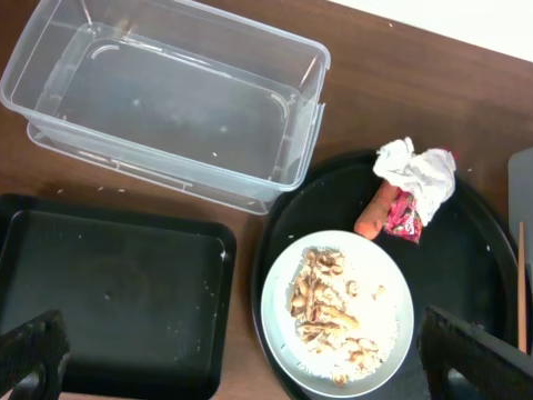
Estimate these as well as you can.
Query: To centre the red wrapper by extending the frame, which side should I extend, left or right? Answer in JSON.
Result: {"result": "right"}
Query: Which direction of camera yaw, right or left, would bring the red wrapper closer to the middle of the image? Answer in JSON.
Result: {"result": "right"}
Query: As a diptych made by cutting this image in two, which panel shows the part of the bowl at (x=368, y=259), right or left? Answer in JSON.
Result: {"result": "right"}
